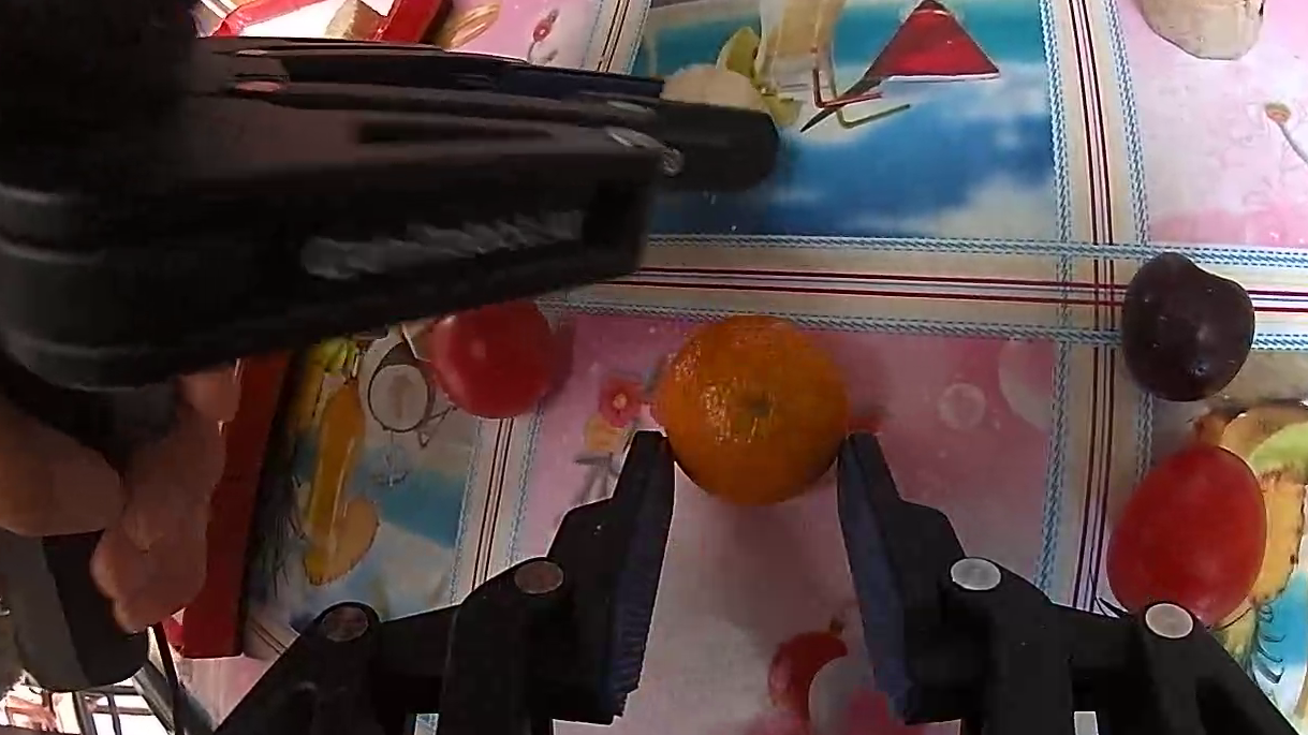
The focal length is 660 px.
<question>Relative position in the image: is the dark plum at (1187, 327) right or left of the orange at (750, 402)?
1: right 2: left</question>
<answer>1</answer>
<question>To place the red tomato at (1187, 533) at the orange at (750, 402), which direction across the image would it travel, left or right?
1: left 2: right</question>
<answer>1</answer>
<question>Would the orange at (750, 402) be narrow enough to fit between fingers spread 15 mm apart?
1: Yes 2: No</question>
<answer>2</answer>
<question>Which direction in the image, down or up, should the red tomato at (1187, 533) be moved toward the dark plum at (1187, 327)?
1: down 2: up</question>
<answer>2</answer>
<question>The direction from the red tomato at (1187, 533) to the orange at (750, 402) in the image: down or up?
1: up 2: down</question>
<answer>1</answer>
